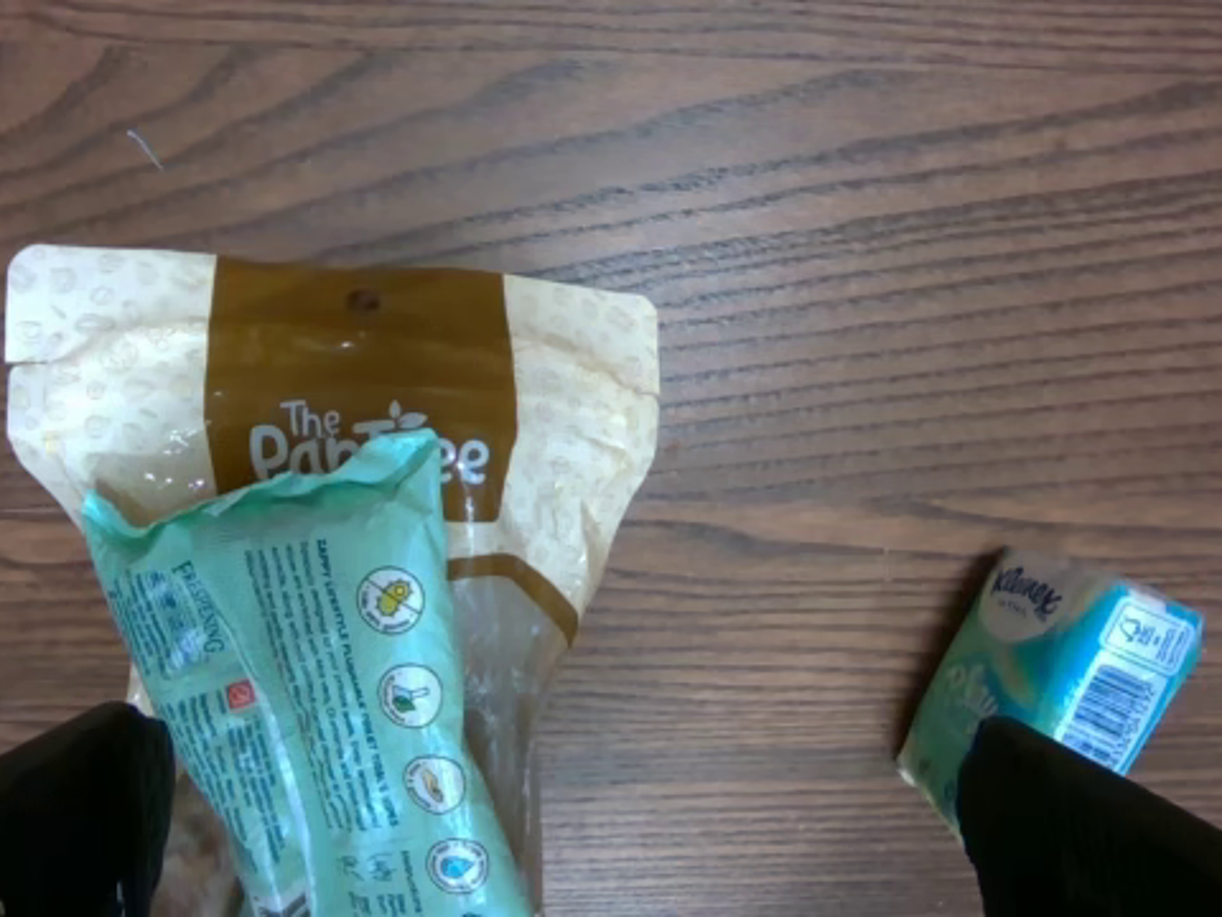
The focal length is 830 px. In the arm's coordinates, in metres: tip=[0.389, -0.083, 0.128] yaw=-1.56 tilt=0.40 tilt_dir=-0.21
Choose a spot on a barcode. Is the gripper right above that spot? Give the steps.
Barcode: pixel (1118, 696)
Spot straight below the gripper: (513, 574)
Gap right in the picture ≈ 0.140 m
Gap up in the picture ≈ -0.027 m
Picture right, in the arm's axes = (cos(yaw), sin(yaw)) = (cos(-1.56), sin(-1.56)) = (0.011, -1.000)
Picture up, in the arm's axes = (-sin(yaw), cos(yaw)) = (1.000, 0.011)
Move = gap right · picture right + gap up · picture up = 0.140 · (0.011, -1.000) + (-0.027) · (1.000, 0.011) = (-0.025, -0.140) m
Target = tip + move = (0.389, -0.083) + (-0.025, -0.140) = (0.364, -0.223) m
Length of the move = √((-0.025)² + (-0.140)²) = 0.142 m
Lined up (within 0.02 m)? 0.142 ≥ 0.02, so no
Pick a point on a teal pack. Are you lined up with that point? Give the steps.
Teal pack: pixel (1073, 653)
Spot straight below the gripper: (513, 574)
Gap right in the picture ≈ 0.131 m
Gap up in the picture ≈ -0.017 m
Picture right, in the arm's axes = (cos(yaw), sin(yaw)) = (cos(-1.56), sin(-1.56)) = (0.011, -1.000)
Picture up, in the arm's axes = (-sin(yaw), cos(yaw)) = (1.000, 0.011)
Move = gap right · picture right + gap up · picture up = 0.131 · (0.011, -1.000) + (-0.017) · (1.000, 0.011) = (-0.016, -0.131) m
Target = tip + move = (0.389, -0.083) + (-0.016, -0.131) = (0.373, -0.214) m
Length of the move = √((-0.016)² + (-0.131)²) = 0.132 m
Lined up (within 0.02 m)? 0.132 ≥ 0.02, so no
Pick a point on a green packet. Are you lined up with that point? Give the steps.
Green packet: pixel (281, 597)
Spot straight below the gripper: (513, 574)
Gap right in the picture ≈ -0.046 m
Gap up in the picture ≈ 0.003 m
Picture right, in the arm's axes = (cos(yaw), sin(yaw)) = (cos(-1.56), sin(-1.56)) = (0.011, -1.000)
Picture up, in the arm's axes = (-sin(yaw), cos(yaw)) = (1.000, 0.011)
Move = gap right · picture right + gap up · picture up = -0.046 · (0.011, -1.000) + 0.003 · (1.000, 0.011) = (0.002, 0.046) m
Target = tip + move = (0.389, -0.083) + (0.002, 0.046) = (0.391, -0.037) m
Length of the move = √(0.002² + 0.046²) = 0.046 m
Lined up (within 0.02 m)? 0.046 ≥ 0.02, so no
